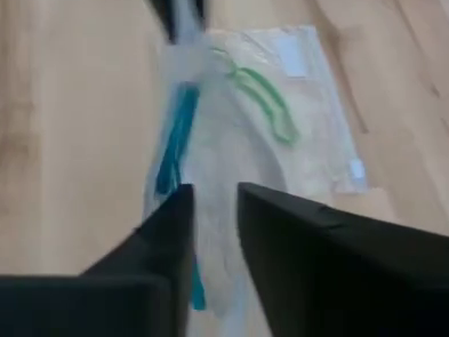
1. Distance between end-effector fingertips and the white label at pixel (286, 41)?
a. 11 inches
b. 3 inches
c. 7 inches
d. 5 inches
a
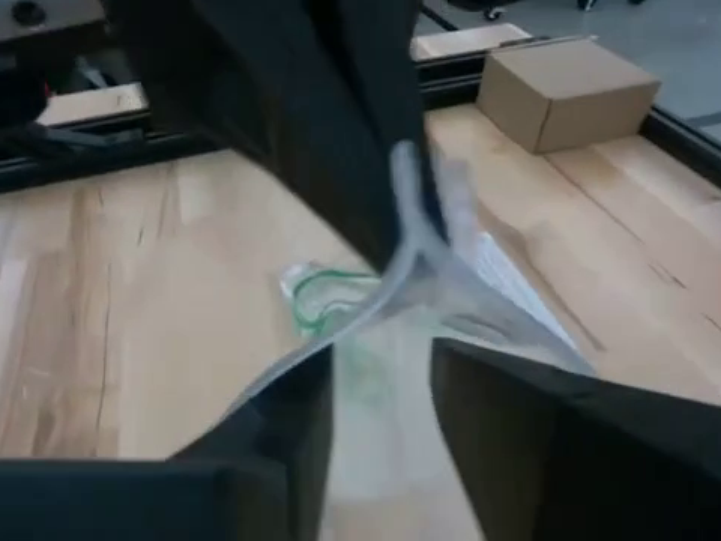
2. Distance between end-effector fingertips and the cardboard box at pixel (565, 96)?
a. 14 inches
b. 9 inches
a
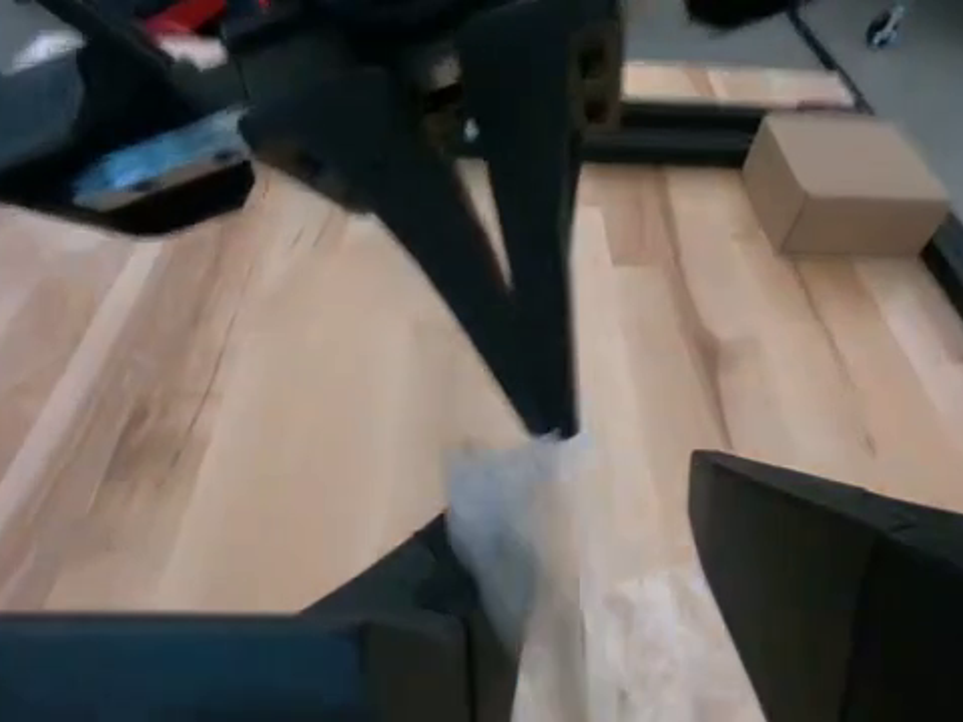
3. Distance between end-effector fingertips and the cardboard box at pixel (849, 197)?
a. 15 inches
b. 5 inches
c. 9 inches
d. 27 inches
a
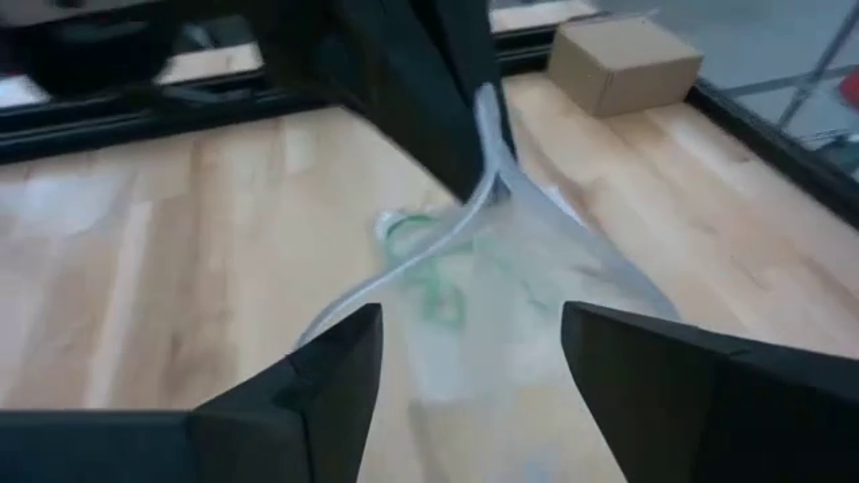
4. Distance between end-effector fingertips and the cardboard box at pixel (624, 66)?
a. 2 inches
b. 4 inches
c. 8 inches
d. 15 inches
d
